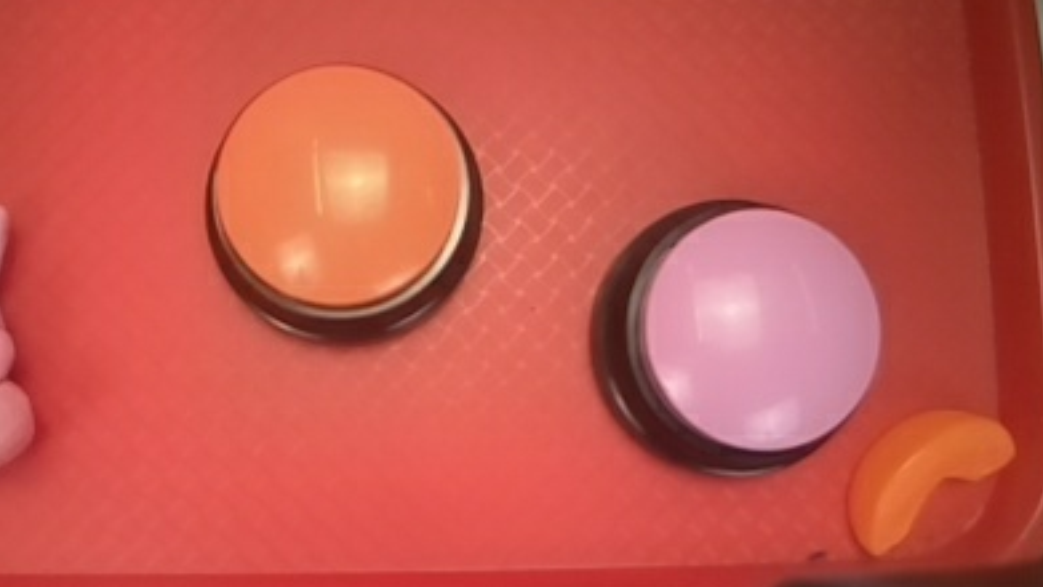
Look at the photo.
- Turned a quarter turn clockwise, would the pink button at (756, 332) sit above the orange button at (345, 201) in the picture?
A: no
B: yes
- A
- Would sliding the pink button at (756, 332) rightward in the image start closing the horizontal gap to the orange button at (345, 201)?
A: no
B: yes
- A
